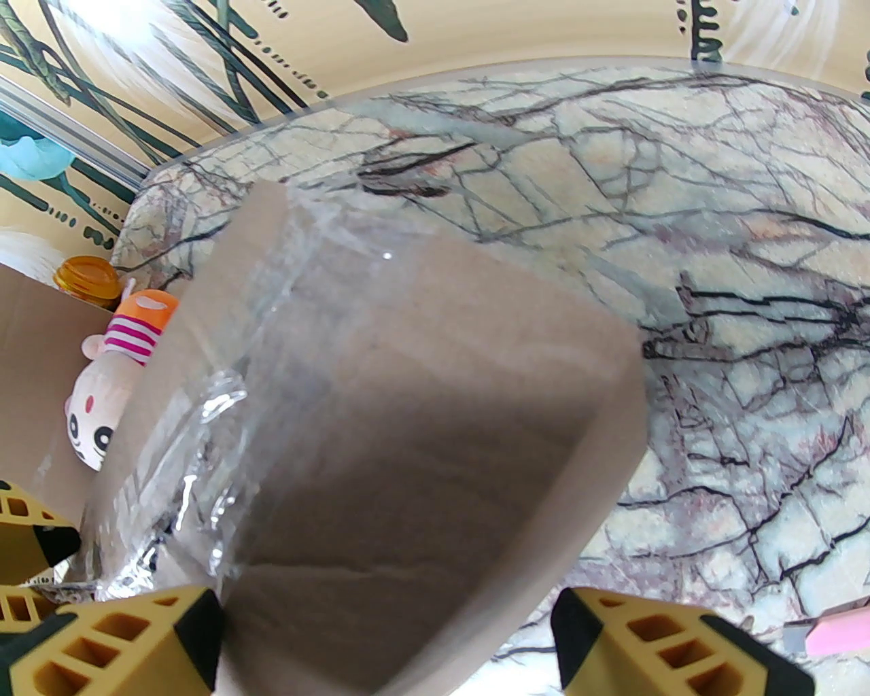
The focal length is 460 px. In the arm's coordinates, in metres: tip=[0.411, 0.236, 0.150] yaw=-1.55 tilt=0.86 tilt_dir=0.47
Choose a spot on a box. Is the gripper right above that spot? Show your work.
Box: pixel (378, 433)
Spot straight below the gripper: (401, 578)
Gap right in the picture: about 0.002 m
Gap up in the picture: about 0.031 m
Picture right, in the arm's axes = (cos(yaw), sin(yaw)) = (cos(-1.55), sin(-1.55)) = (0.021, -1.000)
Picture up, in the arm's axes = (-sin(yaw), cos(yaw)) = (1.000, 0.021)
Move = gap right * picture right + gap up * picture up = 0.002 * (0.021, -1.000) + 0.031 * (1.000, 0.021) = (0.031, -0.001) m
Goal = tip + move = (0.411, 0.236) + (0.031, -0.001) = (0.442, 0.235) m
Distance to move = sqrt(0.031^2 + (-0.001)^2) = 0.031 m
Lined up (within 0.02 m)? 0.031 >= 0.02, so no
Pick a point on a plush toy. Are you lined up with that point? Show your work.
Plush toy: pixel (119, 353)
Spot straight below the gripper: (401, 578)
Gap right in the picture: about -0.305 m
Gap up in the picture: about 0.113 m
Picture right, in the arm's axes = (cos(yaw), sin(yaw)) = (cos(-1.55), sin(-1.55)) = (0.021, -1.000)
Picture up, in the arm's axes = (-sin(yaw), cos(yaw)) = (1.000, 0.021)
Move = gap right * picture right + gap up * picture up = -0.305 * (0.021, -1.000) + 0.113 * (1.000, 0.021) = (0.107, 0.307) m
Goal = tip + move = (0.411, 0.236) + (0.107, 0.307) = (0.518, 0.543) m
Distance to move = sqrt(0.107^2 + 0.307^2) = 0.325 m
Lined up (within 0.02 m)? 0.325 >= 0.02, so no
